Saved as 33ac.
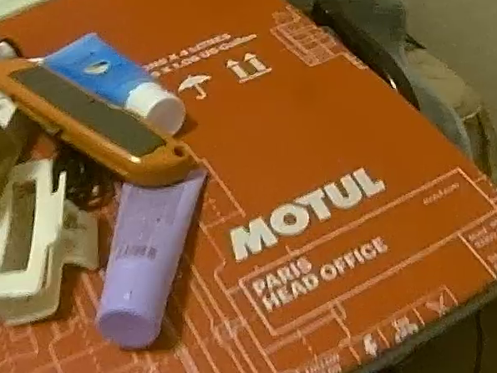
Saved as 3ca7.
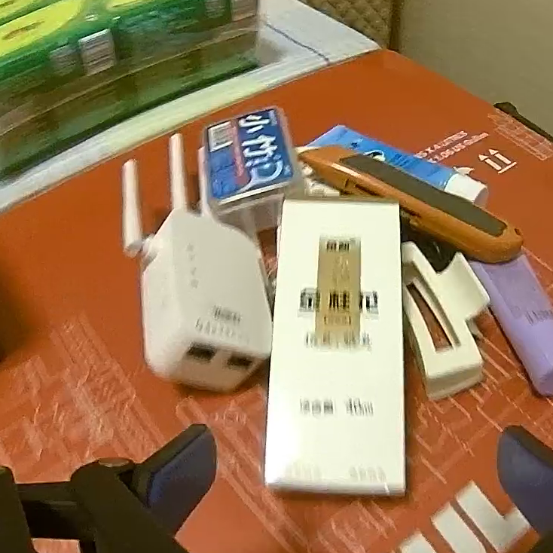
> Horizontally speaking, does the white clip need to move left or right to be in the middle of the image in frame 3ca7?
Left
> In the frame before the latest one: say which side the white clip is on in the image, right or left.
Left
